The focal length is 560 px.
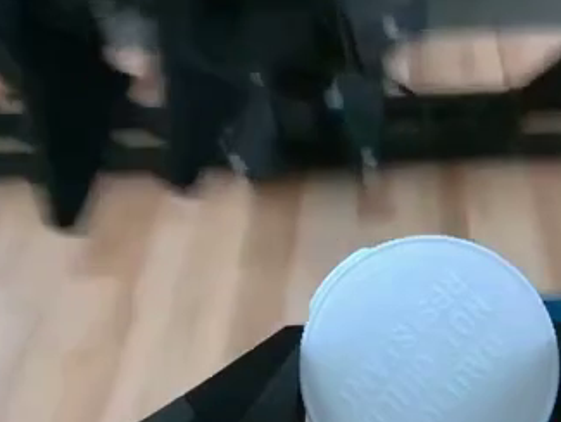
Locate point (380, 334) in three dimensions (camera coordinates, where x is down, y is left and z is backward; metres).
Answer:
(0.021, -0.017, -0.093)

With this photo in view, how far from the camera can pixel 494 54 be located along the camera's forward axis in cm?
55.1

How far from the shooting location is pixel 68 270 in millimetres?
465

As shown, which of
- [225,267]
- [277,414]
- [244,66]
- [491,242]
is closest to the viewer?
[277,414]

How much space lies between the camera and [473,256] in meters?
0.093

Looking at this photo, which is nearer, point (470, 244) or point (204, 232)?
point (470, 244)

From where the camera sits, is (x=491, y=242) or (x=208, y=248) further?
(x=208, y=248)

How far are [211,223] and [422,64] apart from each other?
10.60 inches

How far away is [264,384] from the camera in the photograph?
0.078m

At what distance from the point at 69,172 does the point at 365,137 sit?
0.302m

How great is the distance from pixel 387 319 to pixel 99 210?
0.447m

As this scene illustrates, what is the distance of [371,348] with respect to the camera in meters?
0.093

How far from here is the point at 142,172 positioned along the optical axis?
0.529 m

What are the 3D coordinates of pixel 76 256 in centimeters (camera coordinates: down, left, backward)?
(3.8, 15.9, -47.3)

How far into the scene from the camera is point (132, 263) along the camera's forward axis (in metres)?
0.455

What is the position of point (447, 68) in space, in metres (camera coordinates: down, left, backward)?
(-0.142, -0.167, -0.548)

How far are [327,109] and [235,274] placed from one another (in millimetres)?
153

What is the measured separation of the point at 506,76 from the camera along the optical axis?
1.720 feet

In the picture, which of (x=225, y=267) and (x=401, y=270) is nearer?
(x=401, y=270)

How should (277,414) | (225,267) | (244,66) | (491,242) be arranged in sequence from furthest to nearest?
(225,267) → (491,242) → (244,66) → (277,414)

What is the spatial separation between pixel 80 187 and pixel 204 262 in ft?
0.759

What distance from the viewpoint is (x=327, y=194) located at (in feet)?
1.525

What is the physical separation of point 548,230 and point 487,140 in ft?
0.317
